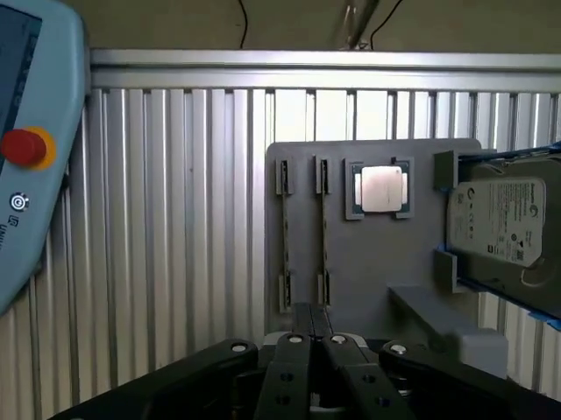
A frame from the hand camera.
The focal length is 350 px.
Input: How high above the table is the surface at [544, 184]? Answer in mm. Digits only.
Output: 125
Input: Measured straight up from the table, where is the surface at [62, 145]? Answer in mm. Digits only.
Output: 47
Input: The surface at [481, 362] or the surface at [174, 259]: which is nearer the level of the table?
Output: surface at [174, 259]
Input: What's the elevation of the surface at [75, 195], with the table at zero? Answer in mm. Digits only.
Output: 0
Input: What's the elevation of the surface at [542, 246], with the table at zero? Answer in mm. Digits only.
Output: 123
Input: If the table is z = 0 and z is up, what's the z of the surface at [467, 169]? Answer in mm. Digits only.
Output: 40
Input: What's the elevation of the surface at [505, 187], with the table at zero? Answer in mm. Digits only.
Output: 89
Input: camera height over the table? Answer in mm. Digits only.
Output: 339
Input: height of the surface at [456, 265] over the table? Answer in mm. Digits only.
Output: 23
